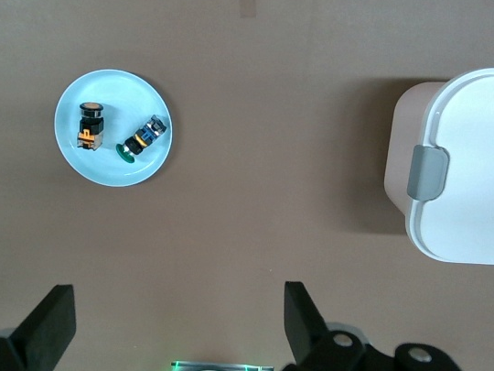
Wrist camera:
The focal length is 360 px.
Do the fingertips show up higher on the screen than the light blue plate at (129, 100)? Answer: No.
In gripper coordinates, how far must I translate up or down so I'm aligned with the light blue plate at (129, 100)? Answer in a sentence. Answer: In the gripper's own frame, the vertical correction needed to align with the light blue plate at (129, 100) is 4.4 inches up.
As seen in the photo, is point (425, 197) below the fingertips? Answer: No.
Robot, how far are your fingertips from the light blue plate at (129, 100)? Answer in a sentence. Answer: The light blue plate sits 16.8 inches from the gripper's fingertips.
